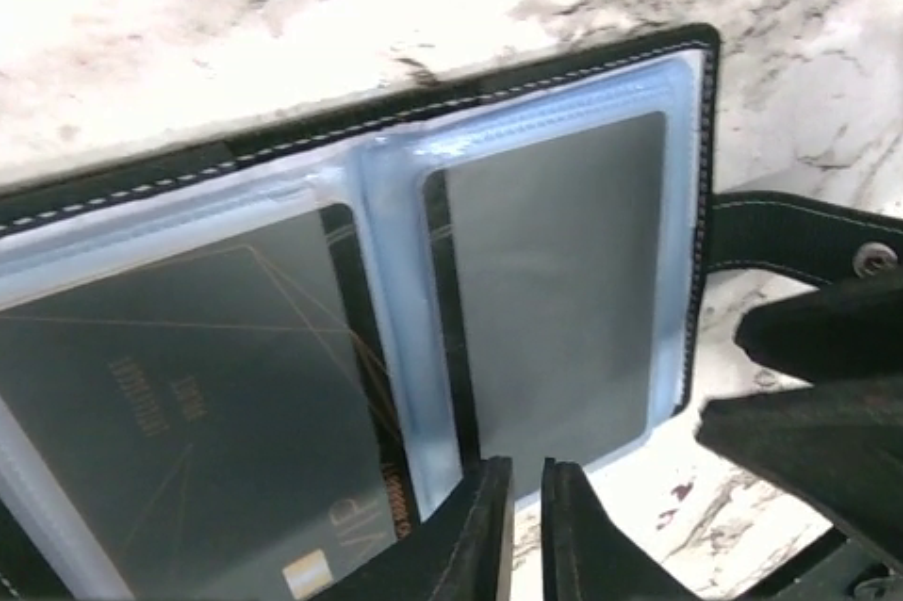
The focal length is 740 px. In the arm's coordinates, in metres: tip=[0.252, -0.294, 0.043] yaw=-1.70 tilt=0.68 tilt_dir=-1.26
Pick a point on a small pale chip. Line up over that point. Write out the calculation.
Small pale chip: at (306, 573)
Going straight down, the gripper lands at: (485, 435)
Offset right in the image ≈ -0.043 m
Offset up in the image ≈ -0.016 m
Image right, in the arm's axes = (cos(yaw), sin(yaw)) = (cos(-1.70), sin(-1.70)) = (-0.129, -0.992)
Image up, in the arm's axes = (-sin(yaw), cos(yaw)) = (0.992, -0.129)
Move = offset right × image right + offset up × image up = -0.043 × (-0.129, -0.992) + (-0.016) × (0.992, -0.129) = (-0.010, 0.045) m
Goal = tip + move = (0.252, -0.294) + (-0.010, 0.045) = (0.242, -0.249) m
Distance to move = √((-0.010)² + 0.045²) = 0.046 m
Already lined up (within 0.02 m)? 0.046 ≥ 0.02, so no
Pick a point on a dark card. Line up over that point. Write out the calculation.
Dark card: at (202, 398)
Going straight down, the gripper lands at: (485, 435)
Offset right in the image ≈ -0.051 m
Offset up in the image ≈ 0.032 m
Image right, in the arm's axes = (cos(yaw), sin(yaw)) = (cos(-1.70), sin(-1.70)) = (-0.129, -0.992)
Image up, in the arm's axes = (-sin(yaw), cos(yaw)) = (0.992, -0.129)
Move = offset right × image right + offset up × image up = -0.051 × (-0.129, -0.992) + 0.032 × (0.992, -0.129) = (0.038, 0.046) m
Goal = tip + move = (0.252, -0.294) + (0.038, 0.046) = (0.290, -0.248) m
Distance to move = √(0.038² + 0.046²) = 0.060 m
Already lined up (within 0.02 m)? 0.060 ≥ 0.02, so no
